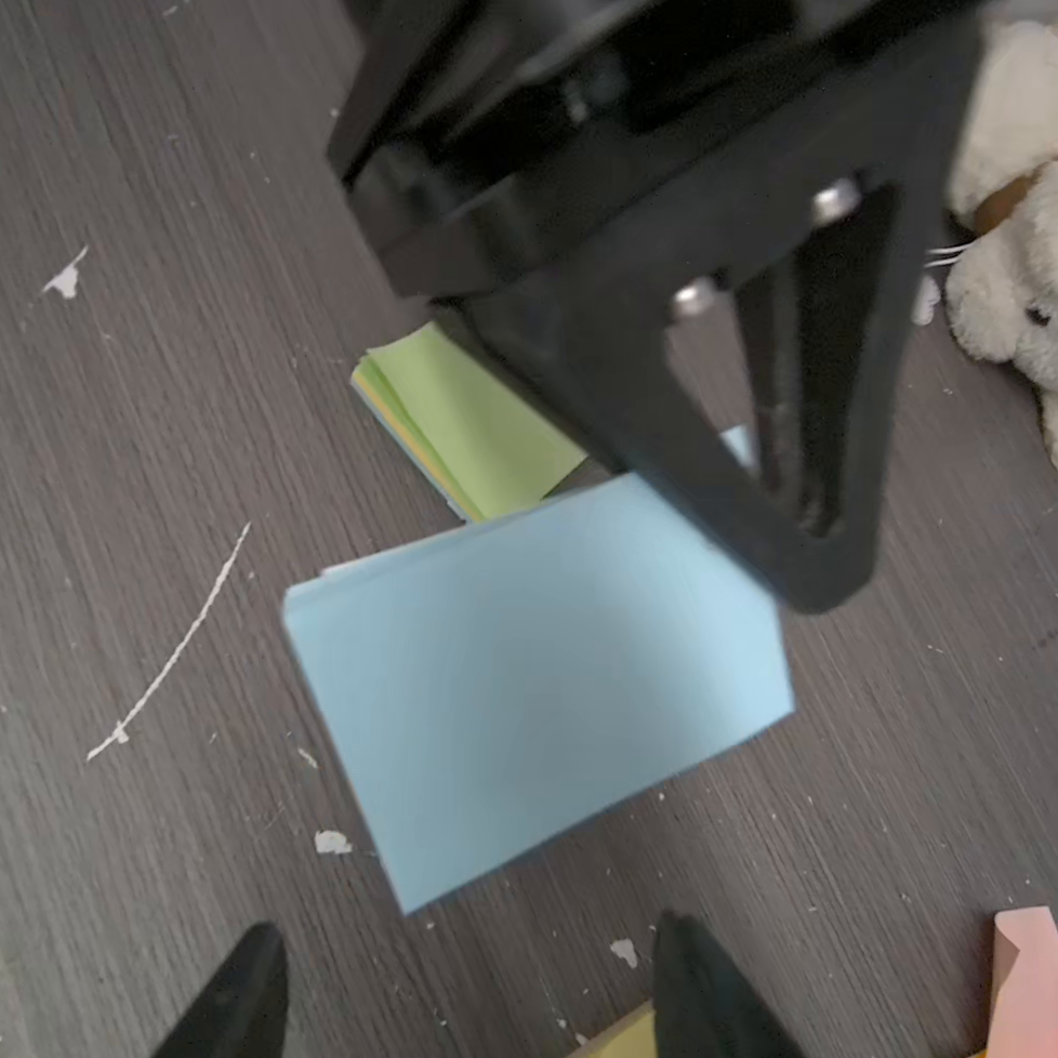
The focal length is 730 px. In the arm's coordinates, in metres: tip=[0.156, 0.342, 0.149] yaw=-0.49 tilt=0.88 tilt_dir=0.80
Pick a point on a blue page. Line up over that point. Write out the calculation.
Blue page: pixel (543, 657)
Going straight down, the gripper lands at: (340, 887)
Error right in the image ≈ 0.009 m
Error up in the image ≈ 0.038 m
Image right, in the arm's axes = (cos(yaw), sin(yaw)) = (cos(-0.49), sin(-0.49)) = (0.882, -0.471)
Image up, in the arm's axes = (-sin(yaw), cos(yaw)) = (0.471, 0.882)
Move = error right * image right + error up * image up = 0.009 * (0.882, -0.471) + 0.038 * (0.471, 0.882) = (0.026, 0.029) m
Goal = tip + move = (0.156, 0.342) + (0.026, 0.029) = (0.182, 0.371) m
Length of the move = sqrt(0.026^2 + 0.029^2) = 0.039 m
Lined up before the move (within 0.02 m)? 0.039 >= 0.02, so no
